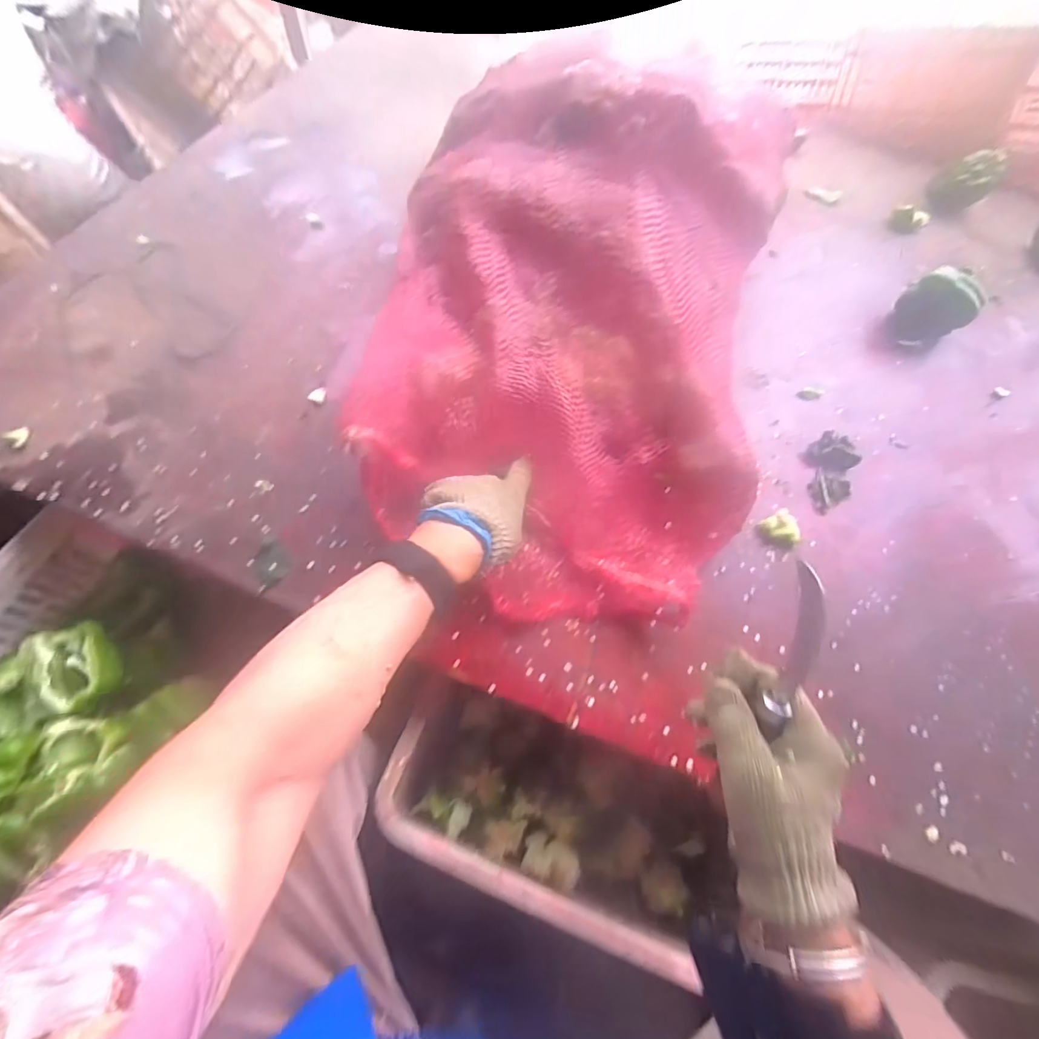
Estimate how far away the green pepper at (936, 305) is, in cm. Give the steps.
Edge pixels: (887, 332), (979, 283)
Real size ≈ 14.4 cm
Size in the image = √((979 - 887)² + (332 - 283)²) = 104 px
Focal length ≈ 470 px
Depth = focal length · real size / size in the image = 470 · 14.4 / 104 = 65.1 cm
